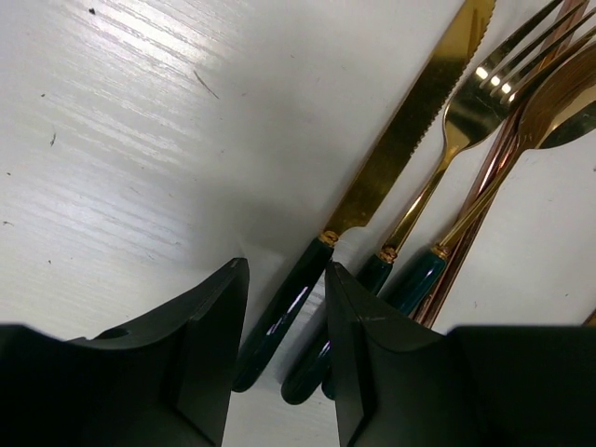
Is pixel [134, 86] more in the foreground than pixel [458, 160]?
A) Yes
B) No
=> A
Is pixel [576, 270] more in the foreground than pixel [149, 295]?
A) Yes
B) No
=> B
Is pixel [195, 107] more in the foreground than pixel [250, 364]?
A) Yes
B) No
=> A
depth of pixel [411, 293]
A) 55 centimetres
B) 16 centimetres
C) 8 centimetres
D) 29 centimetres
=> B
